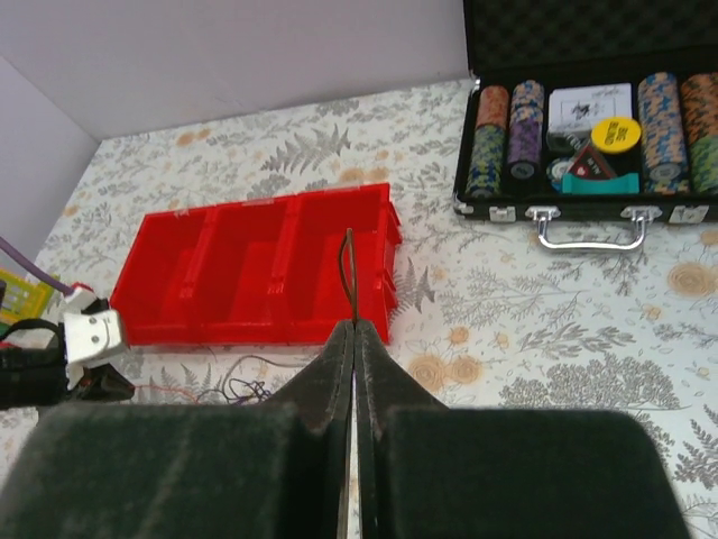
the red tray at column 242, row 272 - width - 179 mm
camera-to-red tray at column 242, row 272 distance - 615 mm
